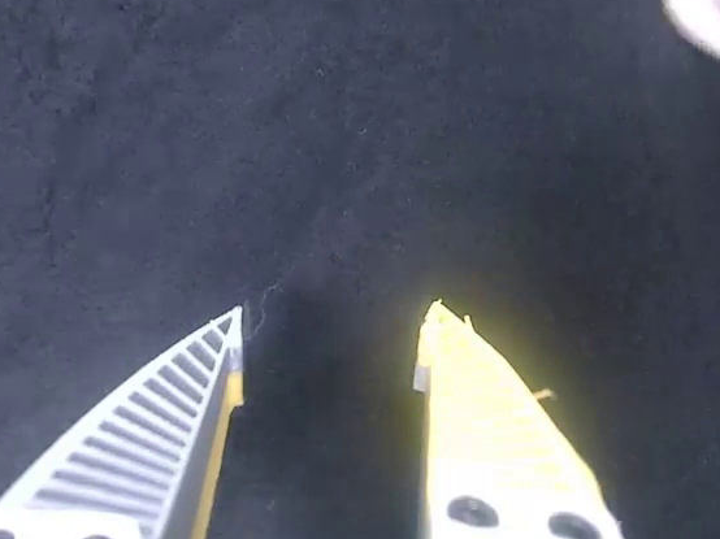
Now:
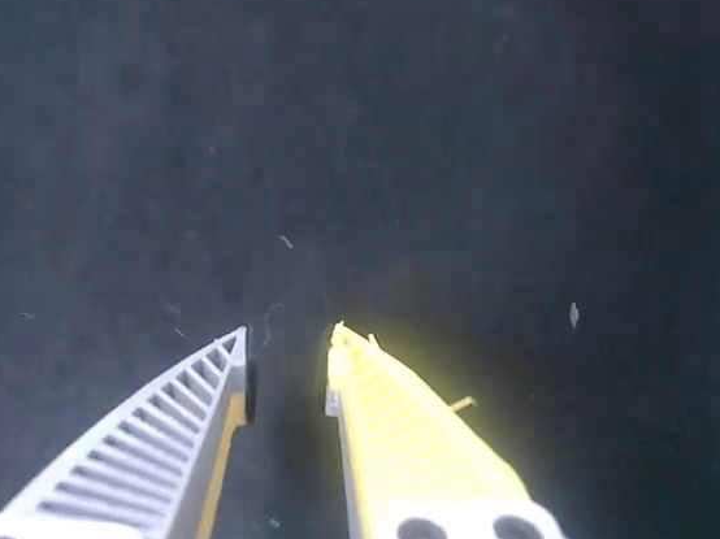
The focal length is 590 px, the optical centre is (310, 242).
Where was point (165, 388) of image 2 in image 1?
on the gripper
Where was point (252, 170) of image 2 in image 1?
[371, 294]
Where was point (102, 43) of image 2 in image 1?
[268, 90]
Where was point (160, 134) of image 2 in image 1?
[293, 216]
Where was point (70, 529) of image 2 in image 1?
on the gripper
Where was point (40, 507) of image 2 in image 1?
on the gripper
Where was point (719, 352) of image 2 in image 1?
out of view
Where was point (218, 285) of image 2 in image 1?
[294, 397]
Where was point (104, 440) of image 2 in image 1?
on the gripper
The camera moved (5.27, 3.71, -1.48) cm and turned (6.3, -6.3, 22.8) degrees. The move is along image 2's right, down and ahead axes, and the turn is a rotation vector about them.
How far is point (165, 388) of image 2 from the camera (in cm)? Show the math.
Match in image 1: it moves with the camera, so can't triangulate
Depth ≈ 10.4 cm
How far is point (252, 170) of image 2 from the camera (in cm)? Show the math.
Match in image 1: (371, 294)
Lens distortion: small
With the camera's turn undone = (371, 294) rotated by (-6.3, 6.3, -22.8) degrees = (466, 318)
Disparity in x = 466 − 252 = 214 px
Pixels from centre = 466 − 310 = 156 px
Depth = (focal length × move right − pixels from centre × move ahead) ÷ disparity = (590 × 5.27 − 156 × (-1.48)) ÷ 214 = (3109.3 − (-230.88)) ÷ 214 = 3340.18 ÷ 214 = 15.6 cm
